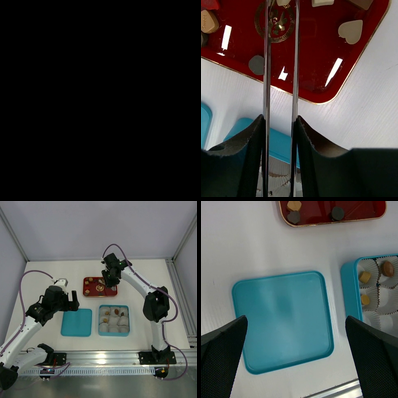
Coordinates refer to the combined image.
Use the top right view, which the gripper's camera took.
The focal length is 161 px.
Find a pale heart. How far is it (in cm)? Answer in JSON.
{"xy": [350, 31], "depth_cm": 19.8}
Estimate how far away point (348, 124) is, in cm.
26.8
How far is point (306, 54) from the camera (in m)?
0.23
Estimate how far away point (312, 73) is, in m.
0.24
